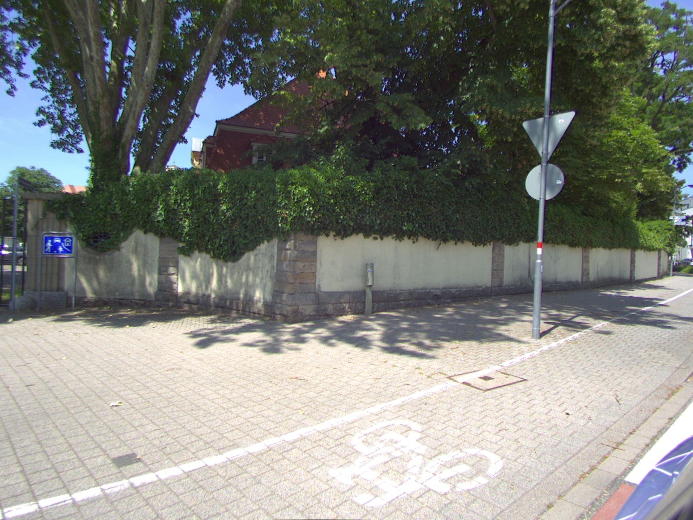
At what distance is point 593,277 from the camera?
1659cm

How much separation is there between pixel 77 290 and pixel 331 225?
718 cm

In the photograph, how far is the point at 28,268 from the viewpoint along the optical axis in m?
10.5

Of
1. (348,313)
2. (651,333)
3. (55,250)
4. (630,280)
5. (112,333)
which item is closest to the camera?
(112,333)

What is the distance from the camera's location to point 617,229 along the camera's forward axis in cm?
1765

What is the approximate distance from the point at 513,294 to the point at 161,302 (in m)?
9.77

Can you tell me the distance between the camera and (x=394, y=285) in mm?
10115

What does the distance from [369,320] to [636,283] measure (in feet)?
50.8

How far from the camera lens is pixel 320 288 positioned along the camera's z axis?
889 cm

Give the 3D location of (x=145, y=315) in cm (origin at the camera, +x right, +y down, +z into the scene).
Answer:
(-443, 118, 925)

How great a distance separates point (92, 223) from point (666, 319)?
13.4 m

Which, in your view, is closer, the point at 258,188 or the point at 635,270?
the point at 258,188

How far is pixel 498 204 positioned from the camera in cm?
1183

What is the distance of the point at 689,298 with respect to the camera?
44.5 ft

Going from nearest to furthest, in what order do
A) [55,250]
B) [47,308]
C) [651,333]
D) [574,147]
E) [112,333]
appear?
[112,333] → [651,333] → [55,250] → [47,308] → [574,147]

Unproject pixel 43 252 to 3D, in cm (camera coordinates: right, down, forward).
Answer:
(-718, -17, 980)

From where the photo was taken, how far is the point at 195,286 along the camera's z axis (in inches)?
414

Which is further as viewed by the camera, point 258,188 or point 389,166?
point 389,166

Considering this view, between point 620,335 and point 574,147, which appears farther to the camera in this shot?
point 574,147

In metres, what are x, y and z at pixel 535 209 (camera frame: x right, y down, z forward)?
(5.76, -1.49, 13.55)

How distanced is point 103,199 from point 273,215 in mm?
5360

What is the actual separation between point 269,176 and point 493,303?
6.20 meters

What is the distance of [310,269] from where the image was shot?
28.6 feet
